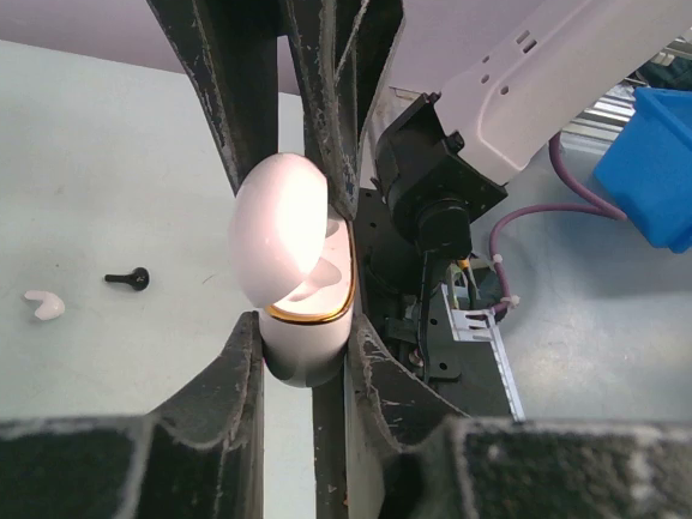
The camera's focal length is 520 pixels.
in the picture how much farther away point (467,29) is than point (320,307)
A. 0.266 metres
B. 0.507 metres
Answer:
B.
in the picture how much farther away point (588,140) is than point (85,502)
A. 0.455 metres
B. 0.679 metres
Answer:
B.
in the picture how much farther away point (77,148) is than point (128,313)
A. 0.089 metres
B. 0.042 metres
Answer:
A.
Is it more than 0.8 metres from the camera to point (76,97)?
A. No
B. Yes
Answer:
A.
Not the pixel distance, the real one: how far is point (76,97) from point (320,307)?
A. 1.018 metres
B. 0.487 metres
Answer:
B.
